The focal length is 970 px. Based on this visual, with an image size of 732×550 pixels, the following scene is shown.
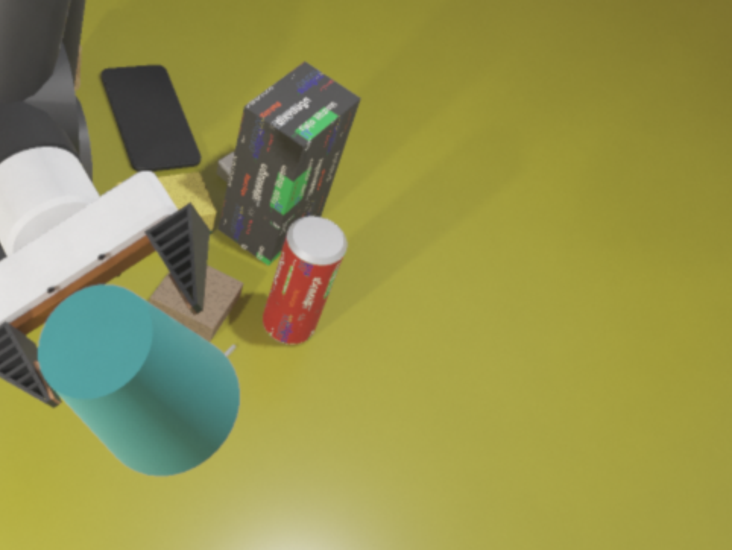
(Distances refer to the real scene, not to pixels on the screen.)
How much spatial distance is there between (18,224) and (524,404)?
0.56 meters

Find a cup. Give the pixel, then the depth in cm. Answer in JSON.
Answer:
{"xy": [140, 380], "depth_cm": 46.8}

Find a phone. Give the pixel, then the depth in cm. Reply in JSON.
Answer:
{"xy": [151, 117], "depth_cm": 104.6}

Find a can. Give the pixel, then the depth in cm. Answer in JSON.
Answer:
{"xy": [302, 280], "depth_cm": 84.1}

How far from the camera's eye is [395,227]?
1.05 metres

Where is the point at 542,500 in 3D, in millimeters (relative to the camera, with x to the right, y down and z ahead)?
(163, 207, 890)

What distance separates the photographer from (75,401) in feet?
1.54

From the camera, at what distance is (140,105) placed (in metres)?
1.05

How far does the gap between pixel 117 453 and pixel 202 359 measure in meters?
0.07

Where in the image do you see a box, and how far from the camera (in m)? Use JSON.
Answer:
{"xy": [286, 158], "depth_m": 0.864}

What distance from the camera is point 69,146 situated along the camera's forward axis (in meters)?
0.59

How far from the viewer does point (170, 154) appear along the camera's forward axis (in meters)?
1.02

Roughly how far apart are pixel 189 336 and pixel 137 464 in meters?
0.08

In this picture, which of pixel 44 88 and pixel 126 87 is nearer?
pixel 44 88

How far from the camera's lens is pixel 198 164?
1029 millimetres

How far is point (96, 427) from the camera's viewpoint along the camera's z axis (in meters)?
0.50

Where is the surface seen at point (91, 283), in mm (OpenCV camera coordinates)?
(-157, 5, 549)

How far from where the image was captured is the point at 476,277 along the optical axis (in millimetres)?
1037

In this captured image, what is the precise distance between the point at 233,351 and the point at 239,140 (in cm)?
19.6
